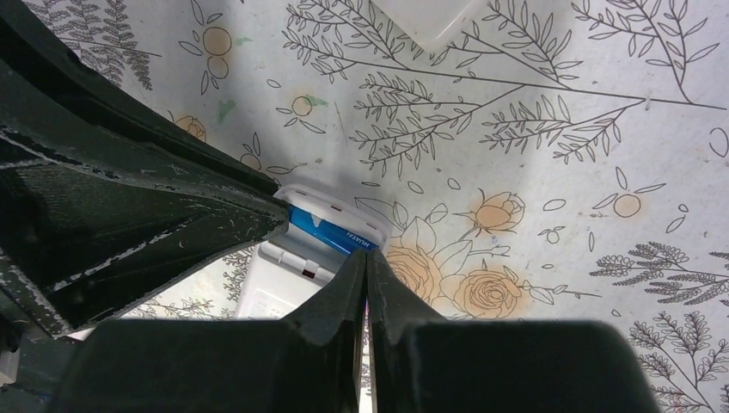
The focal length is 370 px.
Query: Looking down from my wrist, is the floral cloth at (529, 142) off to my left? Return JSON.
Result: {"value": false}
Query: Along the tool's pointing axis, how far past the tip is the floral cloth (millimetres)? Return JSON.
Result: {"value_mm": 27}
